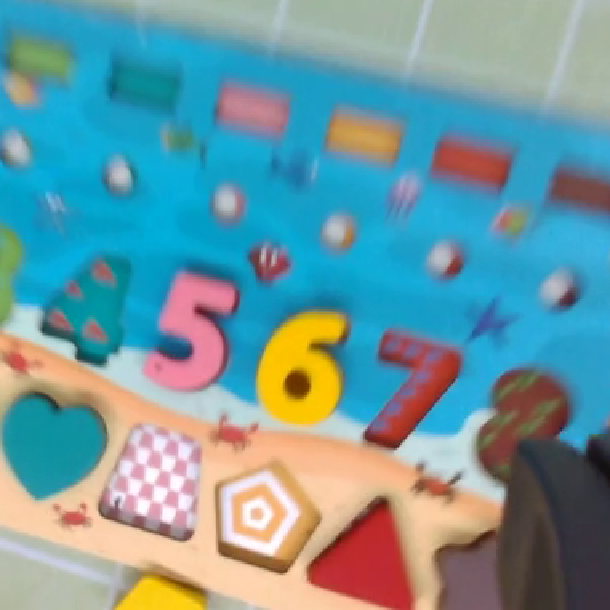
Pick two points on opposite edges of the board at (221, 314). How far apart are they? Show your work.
Actual span ≈ 19.1 cm
Edge pixels: (159, 572), (284, 57)
Apparent span = √((284 − 159)² + (572 − 57)²) = 530 px
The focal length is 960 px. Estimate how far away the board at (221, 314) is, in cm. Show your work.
Depth = focal length × actual span ÷ apparent span = 960 × 19.1 ÷ 530 = 34.6 cm
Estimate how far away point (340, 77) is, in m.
0.351
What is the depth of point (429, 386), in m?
0.340
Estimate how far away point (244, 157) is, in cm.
34.8
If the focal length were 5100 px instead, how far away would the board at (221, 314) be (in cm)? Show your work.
Depth = focal length × actual span ÷ apparent span = 5100 × 19.1 ÷ 530 = 183.8 cm
